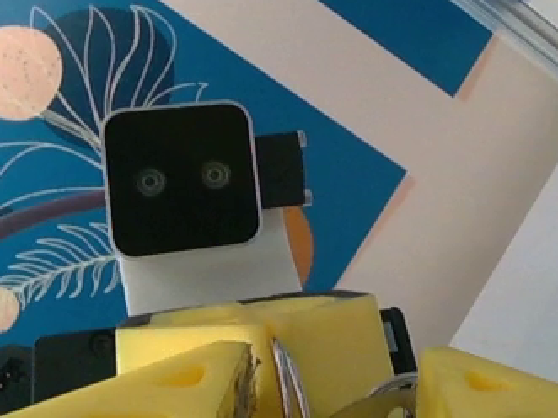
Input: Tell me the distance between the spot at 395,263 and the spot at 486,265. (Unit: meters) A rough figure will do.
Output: 0.12 meters.
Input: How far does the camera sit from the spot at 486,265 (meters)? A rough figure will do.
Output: 0.82 meters.
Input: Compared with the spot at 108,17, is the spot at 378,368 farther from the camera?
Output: No.
